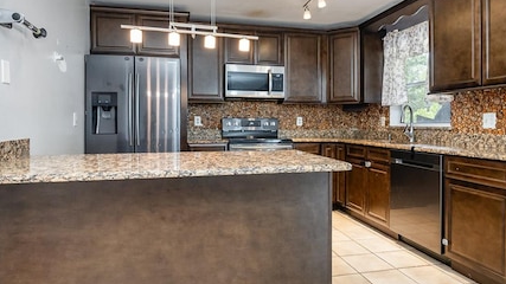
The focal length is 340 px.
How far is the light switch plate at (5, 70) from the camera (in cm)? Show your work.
Endpoints: (5, 59), (5, 84)
Real span ≈ 12.8 cm
Apparent span = 84 - 59 = 25 px
Distance from the camera = focal length × real span / apparent span = 340 × 12.8 / 25 = 174.1 cm
